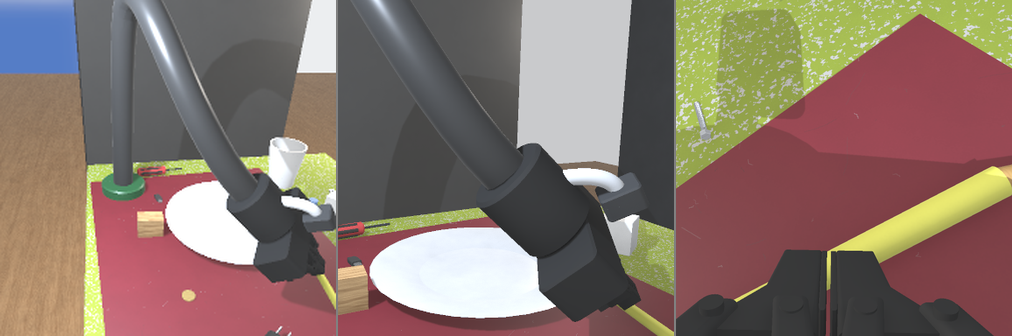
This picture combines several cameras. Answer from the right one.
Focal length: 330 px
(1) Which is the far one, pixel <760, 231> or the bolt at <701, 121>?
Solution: That would be the bolt at <701, 121>.
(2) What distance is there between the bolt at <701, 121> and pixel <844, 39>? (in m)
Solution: I'd say 0.083 m.
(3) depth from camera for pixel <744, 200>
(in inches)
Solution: Estimated at 5.4 in.
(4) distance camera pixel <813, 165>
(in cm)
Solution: Depth: 13.7 cm.
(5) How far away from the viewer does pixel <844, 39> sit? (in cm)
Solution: I'd say 17.1 cm.
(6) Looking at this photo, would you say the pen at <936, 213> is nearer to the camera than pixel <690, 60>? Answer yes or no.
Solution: Yes
